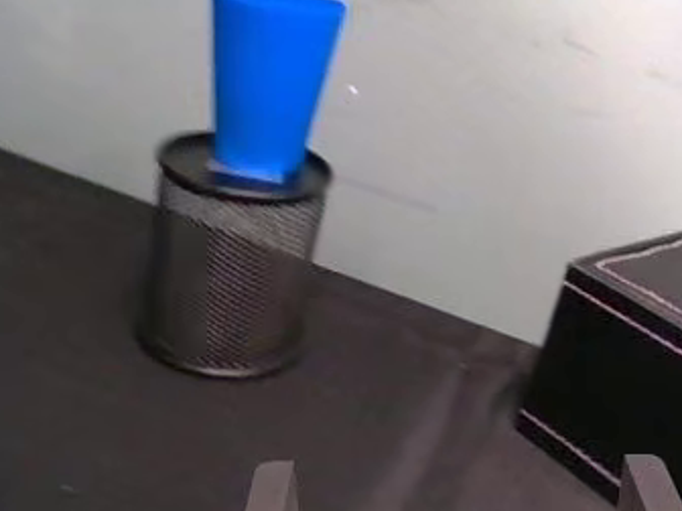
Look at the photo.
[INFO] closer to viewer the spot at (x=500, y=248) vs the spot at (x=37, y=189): spot at (x=37, y=189)
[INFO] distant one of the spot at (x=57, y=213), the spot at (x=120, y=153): spot at (x=120, y=153)
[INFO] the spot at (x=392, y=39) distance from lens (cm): 71.1
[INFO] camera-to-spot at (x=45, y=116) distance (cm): 93.5
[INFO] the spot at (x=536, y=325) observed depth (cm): 74.5
